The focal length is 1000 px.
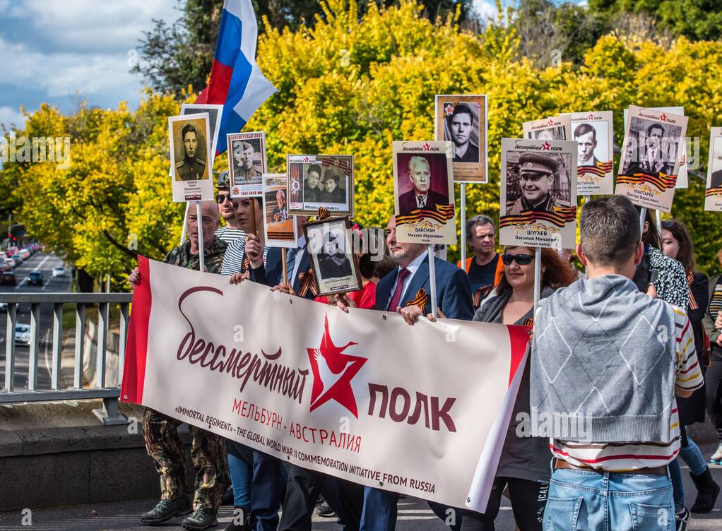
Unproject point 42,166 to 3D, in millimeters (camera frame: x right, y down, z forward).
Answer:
(-16386, -5075, 51302)

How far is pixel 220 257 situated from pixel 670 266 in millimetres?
3101

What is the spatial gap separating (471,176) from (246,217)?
1696mm

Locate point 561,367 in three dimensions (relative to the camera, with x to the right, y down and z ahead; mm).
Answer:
(730, 371, 3643)

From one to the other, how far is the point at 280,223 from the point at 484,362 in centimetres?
197

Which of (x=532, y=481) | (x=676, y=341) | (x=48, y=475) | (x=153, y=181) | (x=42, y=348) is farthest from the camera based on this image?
(x=42, y=348)

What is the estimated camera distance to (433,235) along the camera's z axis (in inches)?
211

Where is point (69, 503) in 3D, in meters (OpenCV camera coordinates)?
(-2.18, 1.78, 7.43)

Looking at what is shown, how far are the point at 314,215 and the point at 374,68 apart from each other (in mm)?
26393

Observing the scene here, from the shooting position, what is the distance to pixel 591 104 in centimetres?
2386

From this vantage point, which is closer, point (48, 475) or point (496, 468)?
point (496, 468)

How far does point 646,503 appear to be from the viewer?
11.5 ft

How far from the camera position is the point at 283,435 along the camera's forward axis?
5848mm

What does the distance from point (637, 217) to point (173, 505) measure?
14.8 ft

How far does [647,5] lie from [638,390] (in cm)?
5046

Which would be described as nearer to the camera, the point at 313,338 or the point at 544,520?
the point at 544,520

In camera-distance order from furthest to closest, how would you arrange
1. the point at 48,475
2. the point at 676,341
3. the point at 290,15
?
the point at 290,15
the point at 48,475
the point at 676,341

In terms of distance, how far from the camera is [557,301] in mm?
3724

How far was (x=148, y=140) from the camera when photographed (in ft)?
143

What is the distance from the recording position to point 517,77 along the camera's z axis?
24.6 meters

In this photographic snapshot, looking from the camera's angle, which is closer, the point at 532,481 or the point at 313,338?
the point at 532,481

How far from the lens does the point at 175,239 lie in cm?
3379

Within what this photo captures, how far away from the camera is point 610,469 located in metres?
3.56
